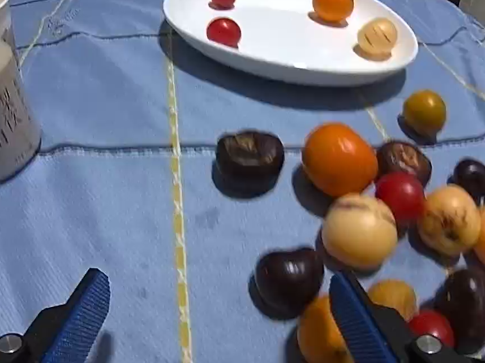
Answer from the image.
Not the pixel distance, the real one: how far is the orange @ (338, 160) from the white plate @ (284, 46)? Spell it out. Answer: seven inches
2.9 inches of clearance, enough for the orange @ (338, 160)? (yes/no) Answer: yes
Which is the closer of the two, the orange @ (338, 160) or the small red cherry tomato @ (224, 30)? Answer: the orange
